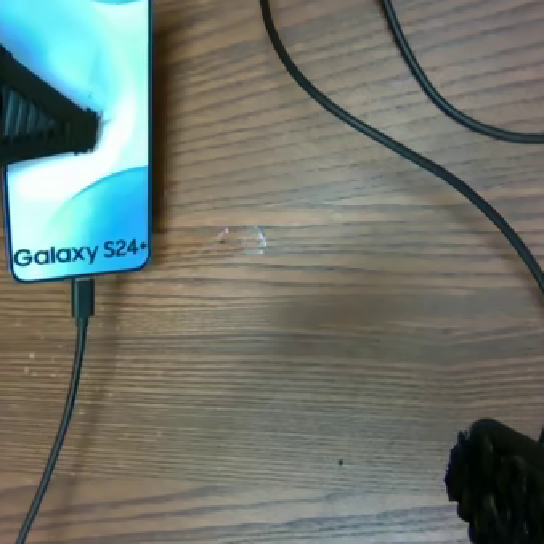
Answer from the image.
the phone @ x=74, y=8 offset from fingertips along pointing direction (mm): 206
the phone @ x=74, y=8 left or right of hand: left
